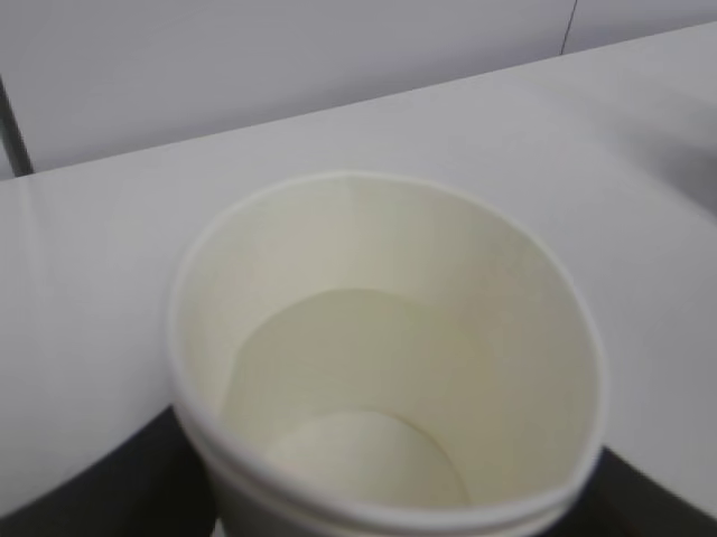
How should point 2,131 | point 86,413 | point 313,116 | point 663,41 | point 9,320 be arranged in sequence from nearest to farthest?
point 86,413, point 9,320, point 2,131, point 313,116, point 663,41

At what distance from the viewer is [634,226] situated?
10.28 inches

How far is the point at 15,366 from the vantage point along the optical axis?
178mm

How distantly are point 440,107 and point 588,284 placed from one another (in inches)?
6.37

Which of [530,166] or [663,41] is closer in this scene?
[530,166]

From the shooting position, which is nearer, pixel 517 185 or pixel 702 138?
pixel 517 185

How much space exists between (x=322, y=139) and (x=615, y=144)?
170 millimetres

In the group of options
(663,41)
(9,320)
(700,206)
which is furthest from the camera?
(663,41)

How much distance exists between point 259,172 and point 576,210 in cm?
15.6

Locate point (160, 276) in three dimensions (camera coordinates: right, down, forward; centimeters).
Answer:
(-7.6, 1.0, 21.3)

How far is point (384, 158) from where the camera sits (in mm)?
293

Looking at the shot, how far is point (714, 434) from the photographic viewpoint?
0.177 m

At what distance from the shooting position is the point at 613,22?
0.467m

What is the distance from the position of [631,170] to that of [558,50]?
0.623 feet

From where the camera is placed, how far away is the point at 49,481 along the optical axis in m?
0.151

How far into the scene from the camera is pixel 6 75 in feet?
0.786

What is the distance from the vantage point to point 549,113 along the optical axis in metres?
0.349

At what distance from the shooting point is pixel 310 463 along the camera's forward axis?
148mm

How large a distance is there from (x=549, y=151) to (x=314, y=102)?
5.62 inches

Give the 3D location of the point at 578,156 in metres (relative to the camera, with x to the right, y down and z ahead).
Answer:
(0.123, -0.053, 0.310)

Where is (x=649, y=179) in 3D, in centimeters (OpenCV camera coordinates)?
(15.4, -3.8, 29.5)

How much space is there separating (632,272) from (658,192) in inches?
2.88

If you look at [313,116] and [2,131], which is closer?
[2,131]
